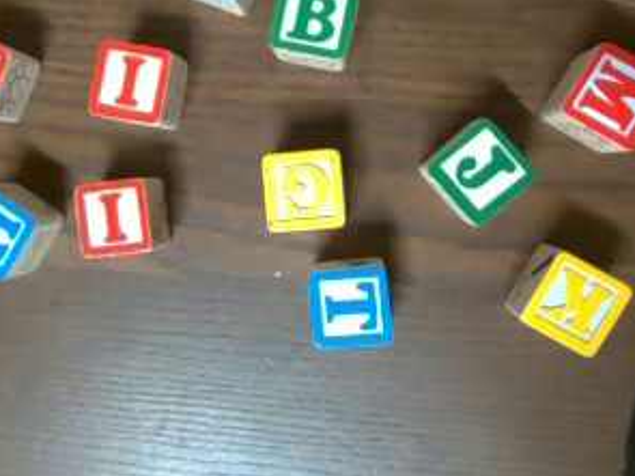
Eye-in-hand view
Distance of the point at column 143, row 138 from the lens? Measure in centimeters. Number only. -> 30.2
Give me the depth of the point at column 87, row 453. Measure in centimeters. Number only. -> 31.7
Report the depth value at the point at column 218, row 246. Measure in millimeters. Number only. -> 305
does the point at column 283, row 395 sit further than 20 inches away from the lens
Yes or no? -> No
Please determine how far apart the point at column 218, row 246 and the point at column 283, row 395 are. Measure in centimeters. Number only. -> 7.1
